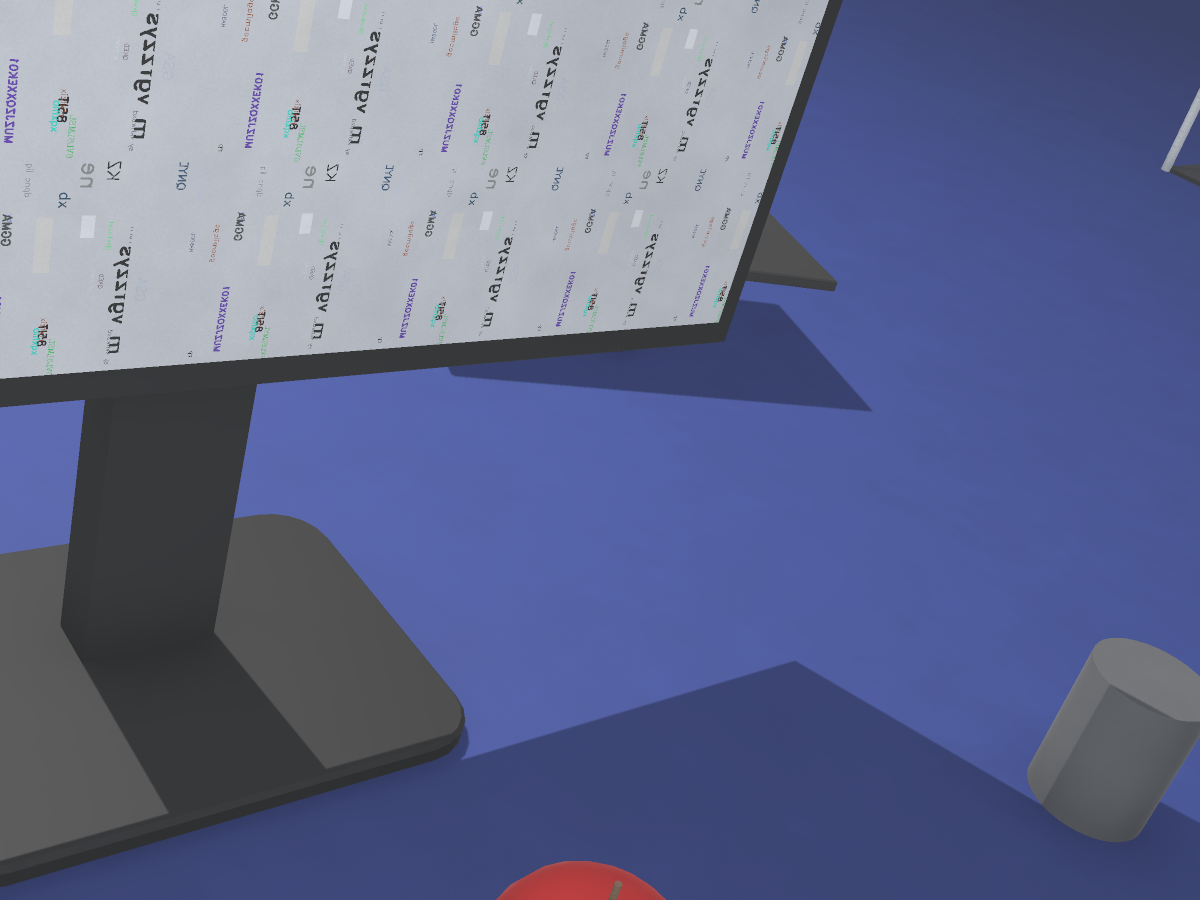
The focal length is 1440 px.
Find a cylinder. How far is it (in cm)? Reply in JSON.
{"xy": [1117, 740], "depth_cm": 63.9}
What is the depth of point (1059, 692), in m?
0.76
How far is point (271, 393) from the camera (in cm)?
80.7
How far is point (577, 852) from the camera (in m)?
0.57
